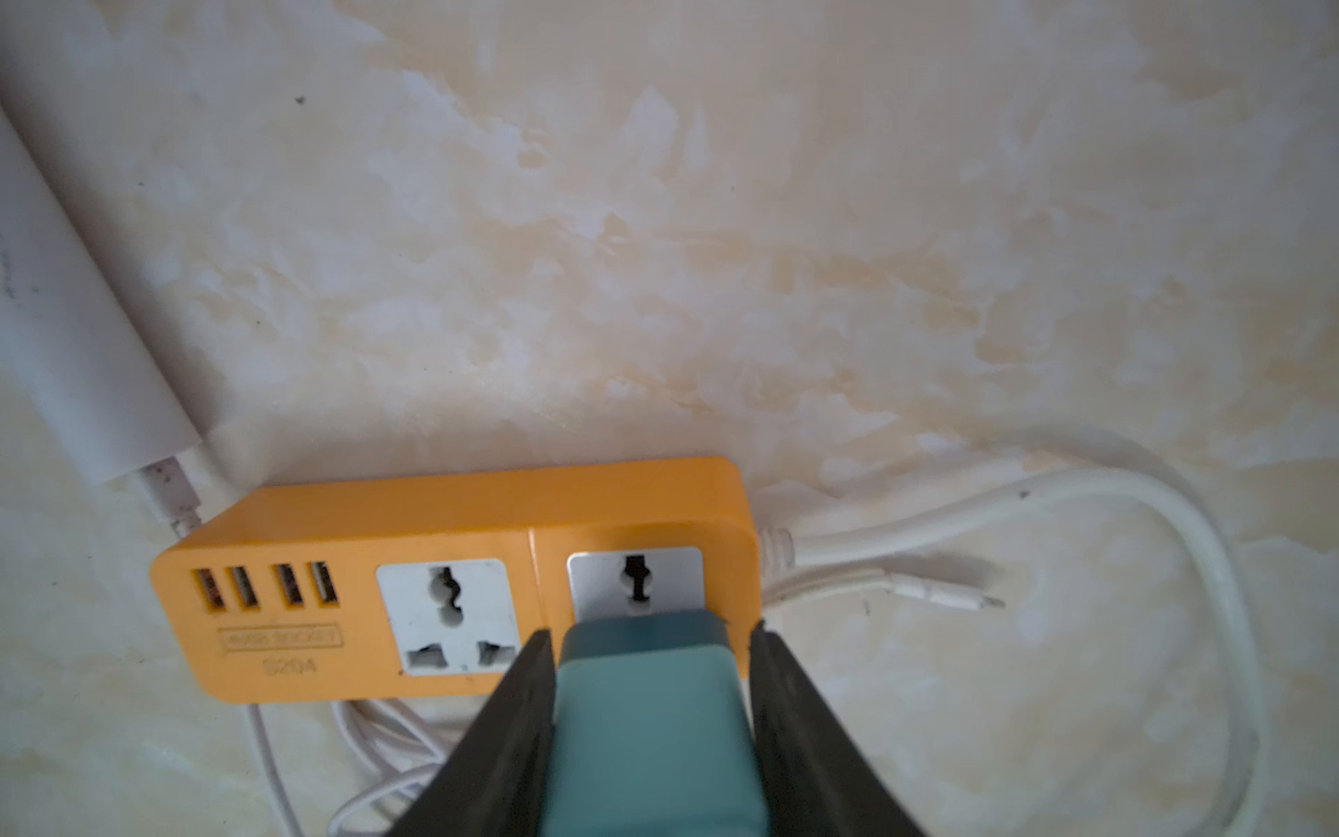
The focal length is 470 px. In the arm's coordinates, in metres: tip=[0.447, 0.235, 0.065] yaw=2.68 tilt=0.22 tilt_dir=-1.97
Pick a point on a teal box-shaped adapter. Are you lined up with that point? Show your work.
Teal box-shaped adapter: at (651, 711)
Where the gripper would land: (657, 668)
Gap right in the picture ≈ 0.000 m
Gap up in the picture ≈ 0.005 m (as if seen from straight overhead; perspective puts the point's pixel below the landing spot)
Picture right, in the arm's axes = (cos(yaw), sin(yaw)) = (cos(2.68), sin(2.68)) = (-0.895, 0.445)
Picture up, in the arm's axes = (-sin(yaw), cos(yaw)) = (-0.445, -0.895)
Move = gap right × picture right + gap up × picture up = 0.000 × (-0.895, 0.445) + 0.005 × (-0.445, -0.895) = (-0.002, -0.004) m
Goal = tip + move = (0.447, 0.235) + (-0.002, -0.004) = (0.445, 0.231) m
Length of the move = √((-0.002)² + (-0.004)²) = 0.004 m
Lined up (within 0.02 m)? 0.004 < 0.02, so yes
